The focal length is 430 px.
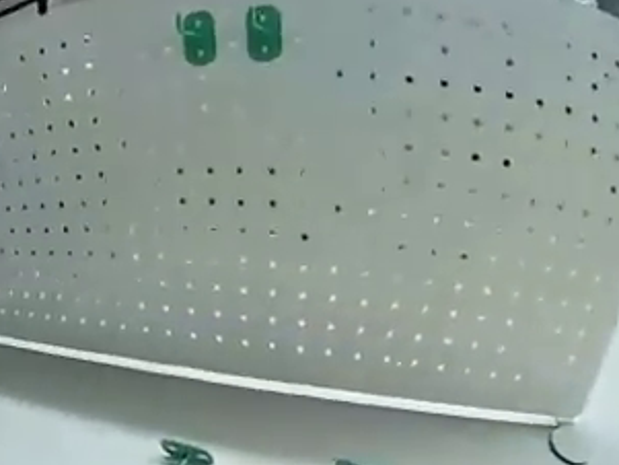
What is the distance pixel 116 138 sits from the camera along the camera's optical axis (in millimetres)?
345

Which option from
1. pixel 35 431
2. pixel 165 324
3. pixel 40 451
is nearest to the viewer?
pixel 40 451

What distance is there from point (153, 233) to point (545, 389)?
1.286 feet

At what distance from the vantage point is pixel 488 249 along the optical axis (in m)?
0.33

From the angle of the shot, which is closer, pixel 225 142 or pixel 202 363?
pixel 225 142

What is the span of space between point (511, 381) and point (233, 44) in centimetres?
36.4

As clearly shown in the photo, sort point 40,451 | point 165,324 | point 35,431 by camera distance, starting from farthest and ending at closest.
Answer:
point 165,324, point 35,431, point 40,451

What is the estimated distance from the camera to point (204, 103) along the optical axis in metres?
0.33

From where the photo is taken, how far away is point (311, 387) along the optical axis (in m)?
0.39

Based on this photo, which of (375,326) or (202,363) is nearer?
(375,326)

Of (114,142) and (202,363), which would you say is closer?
(114,142)

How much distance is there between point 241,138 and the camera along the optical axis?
13.13 inches

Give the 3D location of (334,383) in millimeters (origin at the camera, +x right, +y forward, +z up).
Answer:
(26, 383, -136)

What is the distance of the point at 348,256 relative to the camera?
0.35 m

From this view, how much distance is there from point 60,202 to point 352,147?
27.2 centimetres

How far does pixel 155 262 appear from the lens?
37.3cm

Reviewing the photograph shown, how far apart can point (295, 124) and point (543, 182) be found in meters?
0.20

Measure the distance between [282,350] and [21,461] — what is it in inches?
9.94

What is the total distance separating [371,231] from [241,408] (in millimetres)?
192

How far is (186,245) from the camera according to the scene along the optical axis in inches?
14.37

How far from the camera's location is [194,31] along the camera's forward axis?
1.022 feet

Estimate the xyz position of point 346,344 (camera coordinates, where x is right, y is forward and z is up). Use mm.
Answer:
(34, 371, -95)

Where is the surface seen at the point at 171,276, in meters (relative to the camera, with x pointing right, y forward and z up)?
(-0.123, 0.375, -0.038)
